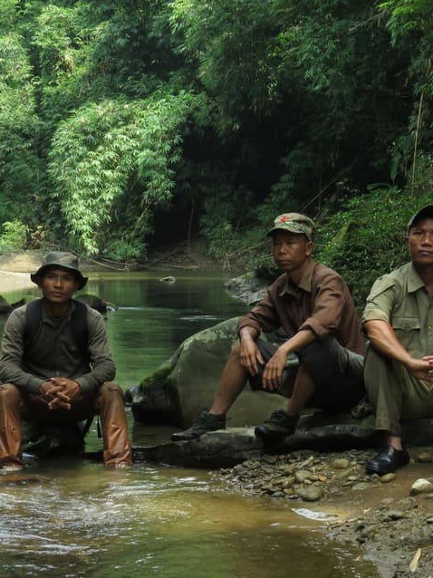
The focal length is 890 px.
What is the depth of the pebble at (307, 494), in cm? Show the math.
Opposite edges: (295, 493), (323, 491)
Physical size ~ 13.7 cm
Size in the image = sqrt((323 - 295)**2 + (493 - 491)**2) = 28 px
Distance = focal length * physical size / size in the image = 890 * 13.7 / 28 = 435.5 cm
